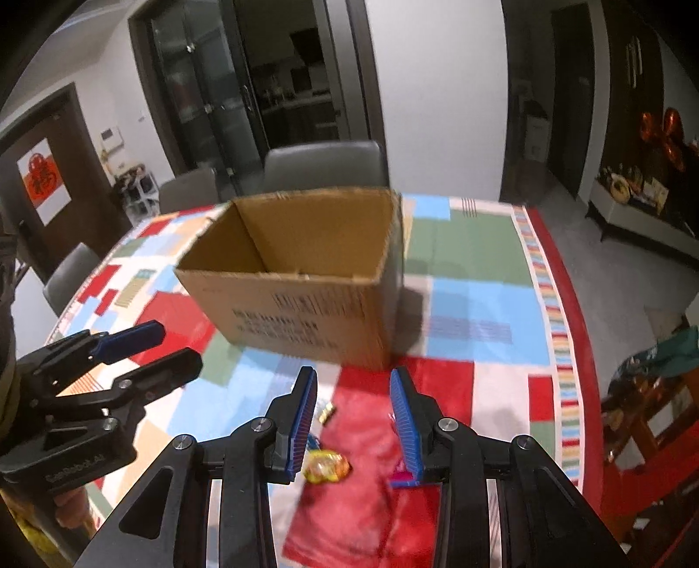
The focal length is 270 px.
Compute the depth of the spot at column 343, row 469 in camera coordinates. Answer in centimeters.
around 22.2 centimeters
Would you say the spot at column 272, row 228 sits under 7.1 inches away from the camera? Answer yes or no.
no
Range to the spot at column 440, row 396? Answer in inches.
around 10.7 inches
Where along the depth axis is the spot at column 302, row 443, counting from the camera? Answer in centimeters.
around 7.9 centimeters
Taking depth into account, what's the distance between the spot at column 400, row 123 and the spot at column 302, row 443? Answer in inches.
around 52.7 inches
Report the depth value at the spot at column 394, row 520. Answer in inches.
around 7.5 inches
